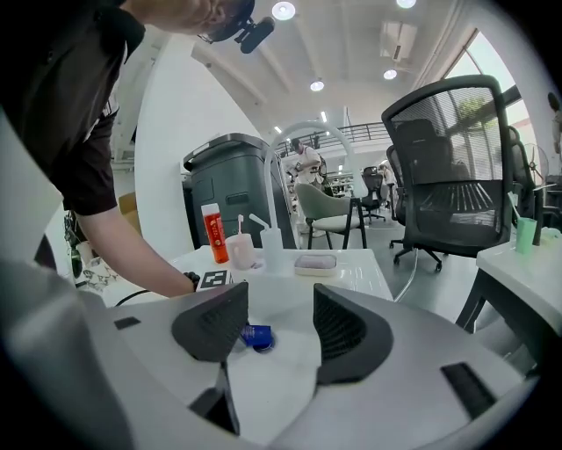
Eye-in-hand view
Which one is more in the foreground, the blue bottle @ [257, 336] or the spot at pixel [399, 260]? The blue bottle @ [257, 336]
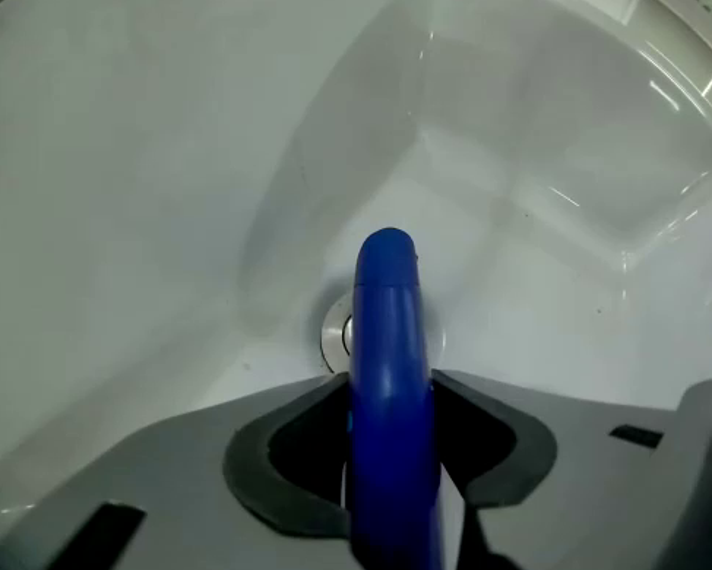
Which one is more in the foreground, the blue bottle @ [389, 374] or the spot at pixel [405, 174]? The blue bottle @ [389, 374]
